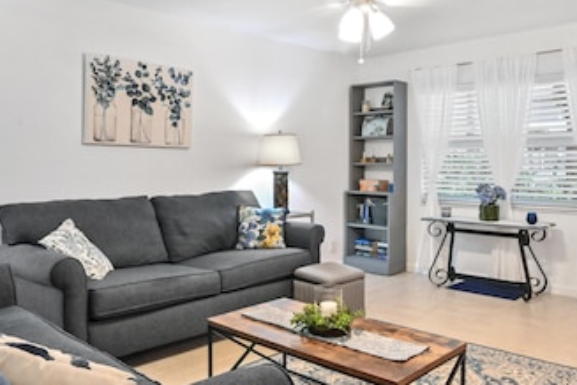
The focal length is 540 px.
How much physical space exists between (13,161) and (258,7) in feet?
6.89

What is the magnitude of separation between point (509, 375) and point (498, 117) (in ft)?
9.03

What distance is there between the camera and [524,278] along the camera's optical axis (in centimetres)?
473

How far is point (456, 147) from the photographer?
5.38 m

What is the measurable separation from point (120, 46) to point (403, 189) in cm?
321

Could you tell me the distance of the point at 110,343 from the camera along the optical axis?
9.96 feet

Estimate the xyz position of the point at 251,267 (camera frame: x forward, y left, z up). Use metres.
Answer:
(3.71, 0.25, -0.51)

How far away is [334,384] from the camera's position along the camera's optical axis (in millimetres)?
2888

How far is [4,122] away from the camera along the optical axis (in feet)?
11.9

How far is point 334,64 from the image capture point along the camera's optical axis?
592 cm

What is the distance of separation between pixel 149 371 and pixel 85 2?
8.72 feet

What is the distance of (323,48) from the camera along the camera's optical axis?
5681 mm

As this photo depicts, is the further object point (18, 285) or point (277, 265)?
point (277, 265)

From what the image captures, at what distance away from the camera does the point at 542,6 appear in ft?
13.2

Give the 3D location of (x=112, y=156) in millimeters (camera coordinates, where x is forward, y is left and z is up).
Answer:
(4183, 1352, 285)

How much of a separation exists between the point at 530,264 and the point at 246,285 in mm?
2794

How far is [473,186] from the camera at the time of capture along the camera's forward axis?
208 inches

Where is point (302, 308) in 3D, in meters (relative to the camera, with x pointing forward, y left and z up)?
(2.72, -0.08, -0.57)

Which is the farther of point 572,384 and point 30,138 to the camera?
point 30,138

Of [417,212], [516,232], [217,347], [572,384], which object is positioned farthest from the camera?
[417,212]

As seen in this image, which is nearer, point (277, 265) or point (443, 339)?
point (443, 339)

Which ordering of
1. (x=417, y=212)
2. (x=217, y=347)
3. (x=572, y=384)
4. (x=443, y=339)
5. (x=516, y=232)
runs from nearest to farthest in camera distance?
1. (x=443, y=339)
2. (x=572, y=384)
3. (x=217, y=347)
4. (x=516, y=232)
5. (x=417, y=212)

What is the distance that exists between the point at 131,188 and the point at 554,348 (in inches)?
127
